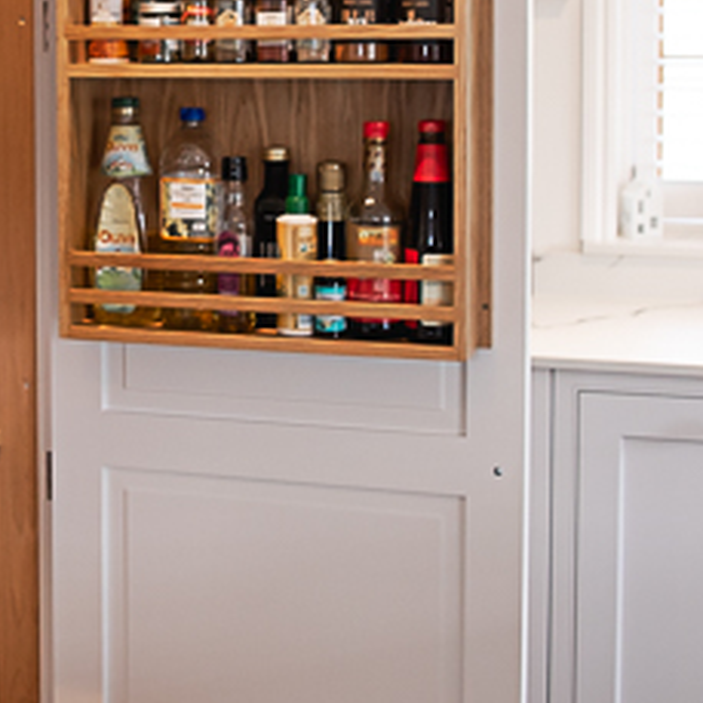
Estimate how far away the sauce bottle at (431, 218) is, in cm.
208.0
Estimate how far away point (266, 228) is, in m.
2.166
